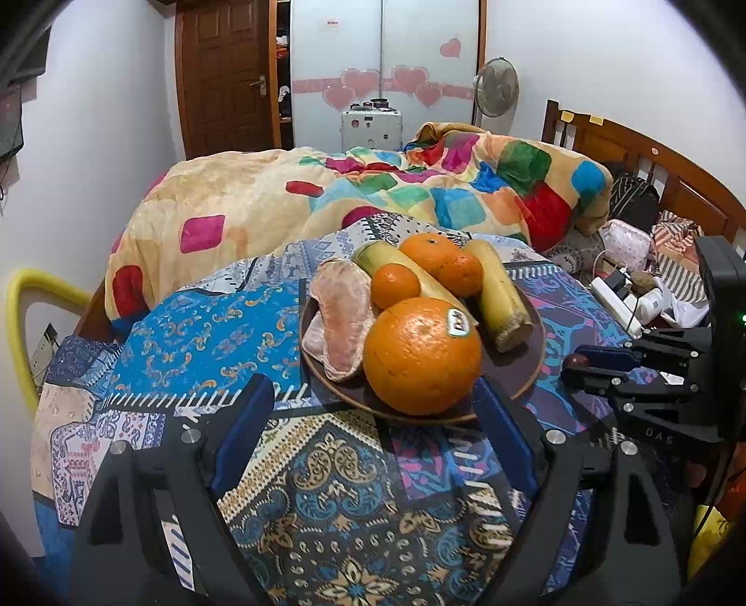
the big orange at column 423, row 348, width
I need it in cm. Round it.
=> 6cm.
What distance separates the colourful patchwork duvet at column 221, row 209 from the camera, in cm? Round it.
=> 48cm.
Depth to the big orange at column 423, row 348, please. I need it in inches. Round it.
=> 5in.
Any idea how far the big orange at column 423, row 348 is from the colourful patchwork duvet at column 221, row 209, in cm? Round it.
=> 51cm.
